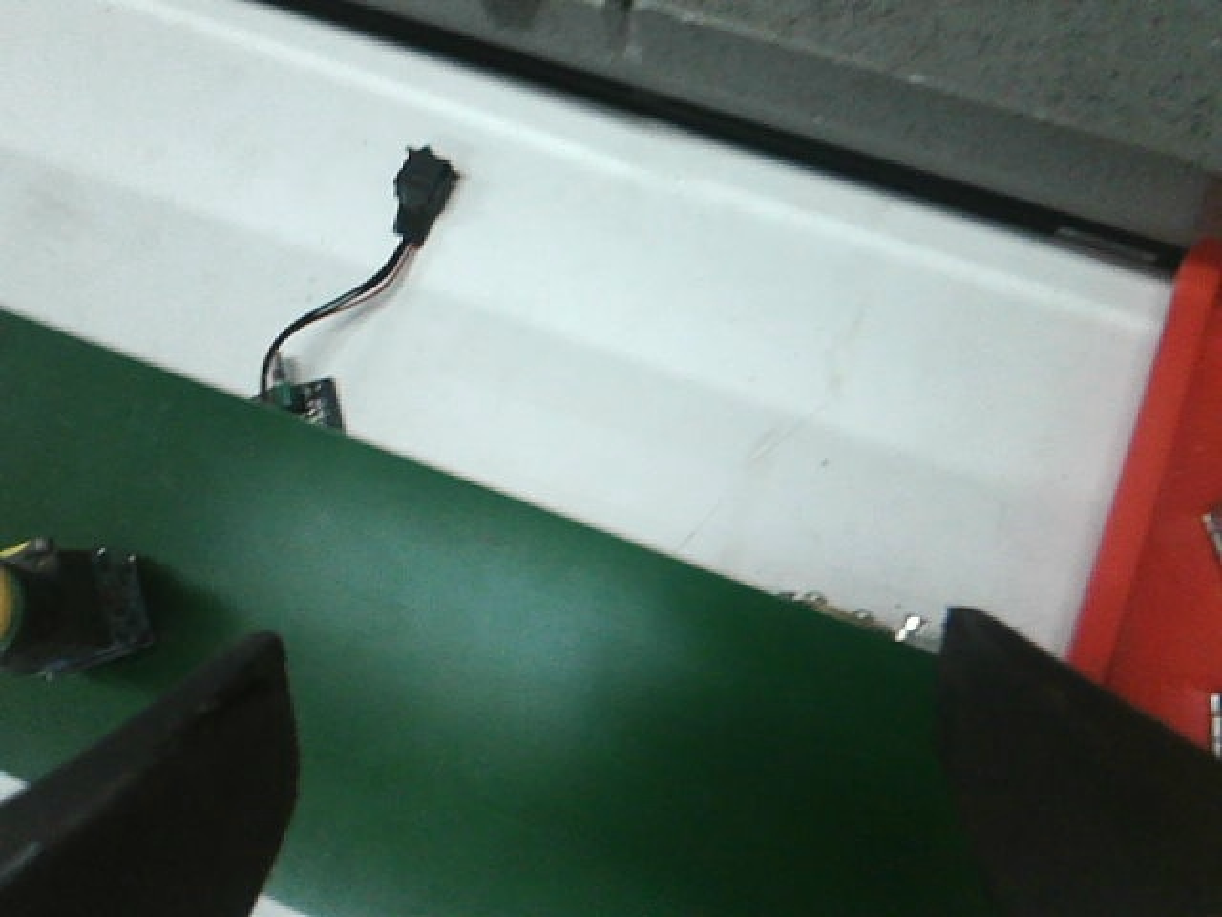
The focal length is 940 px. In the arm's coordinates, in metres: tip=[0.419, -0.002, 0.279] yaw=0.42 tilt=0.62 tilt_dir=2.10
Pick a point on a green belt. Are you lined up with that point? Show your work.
Green belt: at (573, 671)
Going straight down, the gripper lands at: (672, 684)
Gap right in the picture ≈ -0.031 m
Gap up in the picture ≈ 0.004 m
Picture right, in the arm's axes = (cos(yaw), sin(yaw)) = (cos(0.42), sin(0.42)) = (0.913, 0.408)
Picture up, in the arm's axes = (-sin(yaw), cos(yaw)) = (-0.408, 0.913)
Move = gap right * picture right + gap up * picture up = -0.031 * (0.913, 0.408) + 0.004 * (-0.408, 0.913) = (-0.030, -0.009) m
Target = tip + move = (0.419, -0.002) + (-0.030, -0.009) = (0.389, -0.011) m
Distance to move = sqrt((-0.030)^2 + (-0.009)^2) = 0.031 m
Lined up (within 0.02 m)? 0.031 >= 0.02, so no
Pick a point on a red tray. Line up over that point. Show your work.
Red tray: at (1165, 497)
Going straight down, the gripper lands at: (672, 684)
Gap right in the picture ≈ 0.183 m
Gap up in the picture ≈ 0.063 m
Picture right, in the arm's axes = (cos(yaw), sin(yaw)) = (cos(0.42), sin(0.42)) = (0.913, 0.408)
Picture up, in the arm's axes = (-sin(yaw), cos(yaw)) = (-0.408, 0.913)
Move = gap right * picture right + gap up * picture up = 0.183 * (0.913, 0.408) + 0.063 * (-0.408, 0.913) = (0.141, 0.132) m
Target = tip + move = (0.419, -0.002) + (0.141, 0.132) = (0.560, 0.130) m
Distance to move = sqrt(0.141^2 + 0.132^2) = 0.193 m
Already lined up (within 0.02 m)? 0.193 >= 0.02, so no
